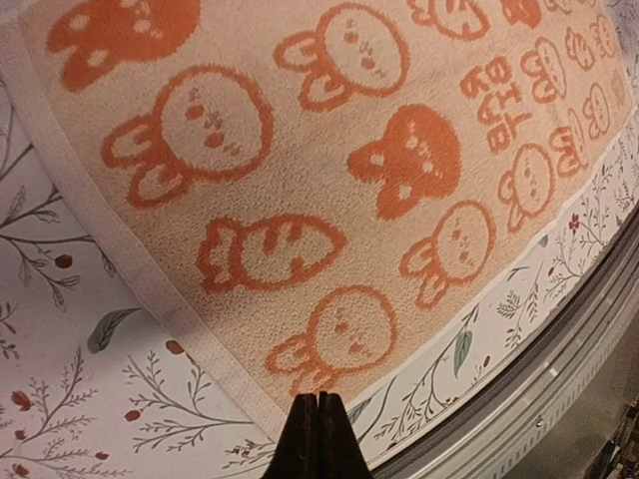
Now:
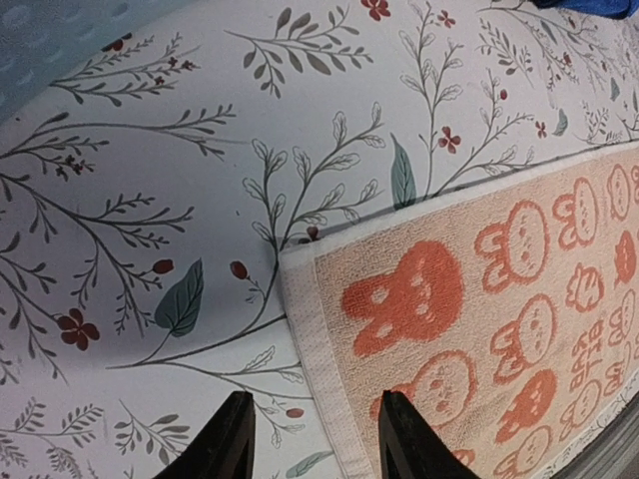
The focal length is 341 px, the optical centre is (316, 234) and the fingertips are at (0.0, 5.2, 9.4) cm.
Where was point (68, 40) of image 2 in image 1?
out of view
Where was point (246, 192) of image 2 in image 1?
out of view
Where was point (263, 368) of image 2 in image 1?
[20, 213]
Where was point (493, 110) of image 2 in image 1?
out of view
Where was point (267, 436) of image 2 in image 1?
[48, 297]
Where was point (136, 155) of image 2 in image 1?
out of view
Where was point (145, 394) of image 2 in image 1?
out of view
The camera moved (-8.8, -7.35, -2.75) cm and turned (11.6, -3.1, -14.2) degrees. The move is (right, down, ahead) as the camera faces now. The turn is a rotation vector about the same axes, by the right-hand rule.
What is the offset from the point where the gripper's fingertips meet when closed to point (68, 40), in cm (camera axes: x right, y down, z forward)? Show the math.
In image 1: out of view, so can't triangulate
Depth by eye ≈ 8.9 cm
Right of the camera ≈ -9.3 cm
Down from the camera ≈ -7.3 cm
Offset = (right, down, depth) − fingertips = (-9.3, -7.3, 8.9) − (0.0, 5.2, 9.4) = (-9.3, -12.5, -0.5) cm
Would the fingertips close on that exact spot? no
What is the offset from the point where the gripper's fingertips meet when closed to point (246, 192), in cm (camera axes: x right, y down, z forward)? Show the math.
In image 1: out of view, so can't triangulate
Depth by eye ≈ 13.3 cm
Right of the camera = (x − centre x) × depth / focal length = (246 − 316) × 13.3 / 341 = -2.7 cm
Down from the camera = (y − centre y) × depth / focal length = (192 − 234) × 13.3 / 341 = -1.6 cm
Offset = (right, down, depth) − fingertips = (-2.7, -1.6, 13.3) − (0.0, 5.2, 9.4) = (-2.7, -6.8, 3.9) cm
Would the fingertips close on that exact spot? no
